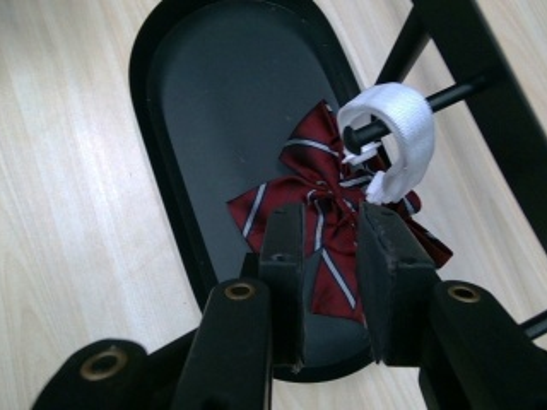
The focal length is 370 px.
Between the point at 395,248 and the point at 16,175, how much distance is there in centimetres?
31.0

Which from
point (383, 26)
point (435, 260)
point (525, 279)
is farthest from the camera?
point (383, 26)

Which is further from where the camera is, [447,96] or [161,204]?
[161,204]

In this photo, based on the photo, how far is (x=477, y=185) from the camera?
0.28 meters

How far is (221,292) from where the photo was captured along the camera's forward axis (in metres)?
0.07

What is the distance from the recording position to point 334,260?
26.6cm

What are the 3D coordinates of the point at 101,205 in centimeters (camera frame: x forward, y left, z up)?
(28.7, 12.9, -0.1)

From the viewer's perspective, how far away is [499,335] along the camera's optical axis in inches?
2.18

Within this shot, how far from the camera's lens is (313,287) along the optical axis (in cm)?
27.0

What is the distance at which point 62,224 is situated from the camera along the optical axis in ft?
0.94

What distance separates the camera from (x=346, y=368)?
0.843 ft

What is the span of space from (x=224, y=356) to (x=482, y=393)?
3.6 cm

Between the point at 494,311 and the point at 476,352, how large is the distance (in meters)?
0.01

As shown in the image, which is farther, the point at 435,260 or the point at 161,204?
the point at 161,204

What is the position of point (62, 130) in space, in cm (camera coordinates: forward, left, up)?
(29.5, 16.3, 5.8)

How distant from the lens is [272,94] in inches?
11.44

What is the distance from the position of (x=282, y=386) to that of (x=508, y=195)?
0.22 m

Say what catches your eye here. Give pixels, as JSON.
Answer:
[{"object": "dark red bow tie", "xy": [317, 197]}]
